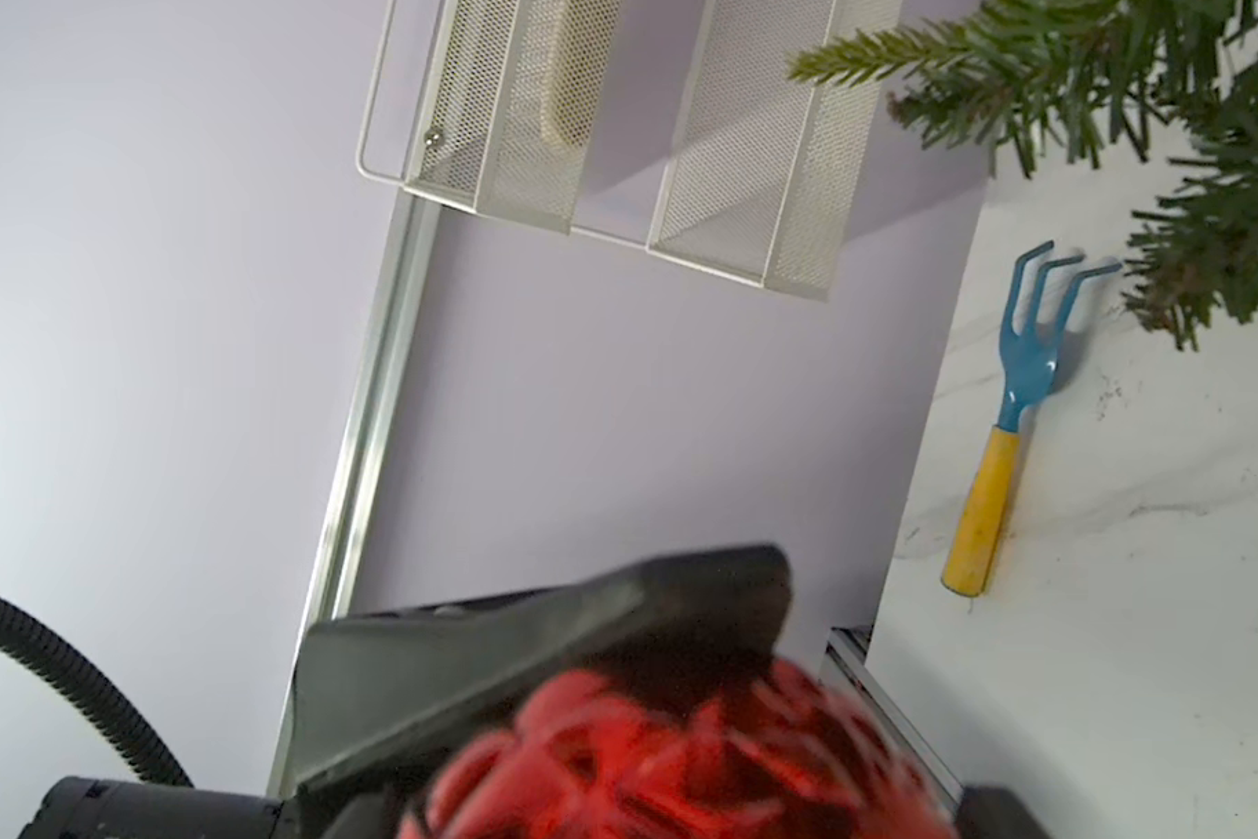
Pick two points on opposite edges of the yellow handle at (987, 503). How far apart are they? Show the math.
Physical size ≈ 9.7 cm
Edge pixels: (960, 592), (1009, 433)
Apparent size = √((1009 − 960)² + (592 − 433)²) = 166 px
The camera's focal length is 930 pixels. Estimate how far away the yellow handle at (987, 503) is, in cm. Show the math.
Depth = focal length × physical size ÷ apparent size = 930 × 9.7 ÷ 166 = 54.3 cm
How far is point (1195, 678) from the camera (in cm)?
42.3
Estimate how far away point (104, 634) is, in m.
0.628
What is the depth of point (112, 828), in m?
0.194
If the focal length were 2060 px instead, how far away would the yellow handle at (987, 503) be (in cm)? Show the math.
Depth = focal length × physical size ÷ apparent size = 2060 × 9.7 ÷ 166 = 120.4 cm
